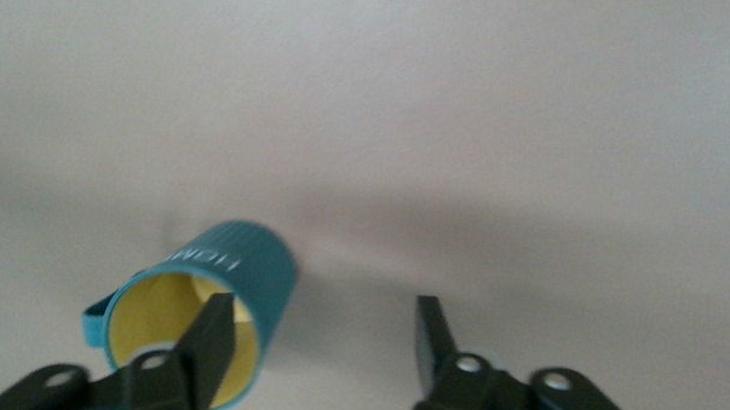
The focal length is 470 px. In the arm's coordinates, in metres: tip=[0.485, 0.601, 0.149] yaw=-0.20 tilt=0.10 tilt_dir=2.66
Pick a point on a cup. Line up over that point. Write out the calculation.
Cup: pixel (239, 259)
Going straight down, the gripper lands at: (361, 215)
Error right in the picture ~ -0.065 m
Error up in the picture ~ -0.012 m
Picture right, in the arm's axes = (cos(yaw), sin(yaw)) = (cos(-0.20), sin(-0.20)) = (0.980, -0.199)
Picture up, in the arm's axes = (-sin(yaw), cos(yaw)) = (0.199, 0.980)
Move = error right * picture right + error up * picture up = -0.065 * (0.980, -0.199) + (-0.012) * (0.199, 0.980) = (-0.066, 0.001) m
Target = tip + move = (0.485, 0.601) + (-0.066, 0.001) = (0.419, 0.602) m
Distance to move = sqrt((-0.066)**2 + 0.001**2) = 0.066 m
Lined up before the move (within 0.02 m)? 0.066 >= 0.02, so no
